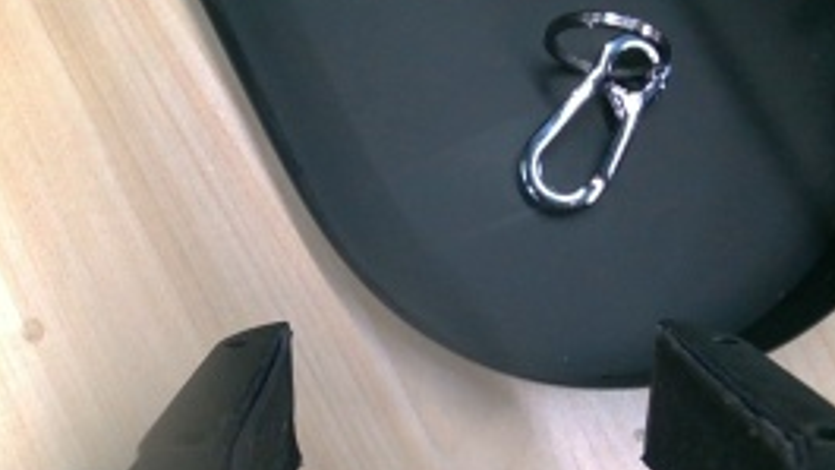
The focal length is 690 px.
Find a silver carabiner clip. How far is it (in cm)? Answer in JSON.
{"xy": [606, 80], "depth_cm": 17.8}
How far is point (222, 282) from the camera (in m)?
0.180
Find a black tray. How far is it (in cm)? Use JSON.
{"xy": [404, 80], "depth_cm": 18.1}
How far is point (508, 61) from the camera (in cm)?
18.0
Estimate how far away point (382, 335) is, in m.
0.179
